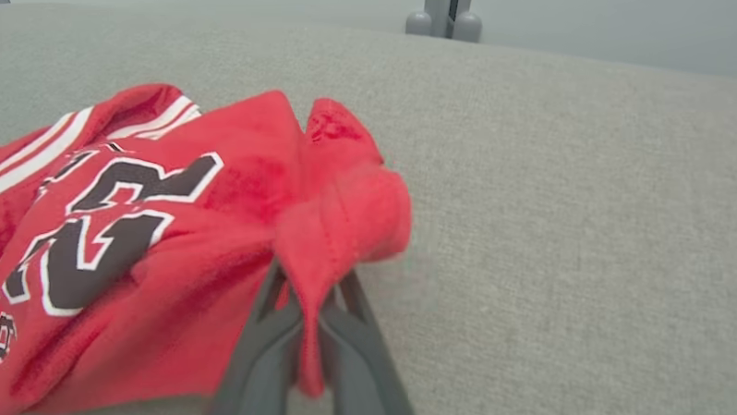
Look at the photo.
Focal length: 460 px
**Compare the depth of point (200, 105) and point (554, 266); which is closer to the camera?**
point (554, 266)

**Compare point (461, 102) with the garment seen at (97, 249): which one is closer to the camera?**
the garment seen at (97, 249)

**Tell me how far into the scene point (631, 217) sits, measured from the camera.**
about 10.8 inches

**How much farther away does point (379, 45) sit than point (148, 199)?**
about 9.4 inches

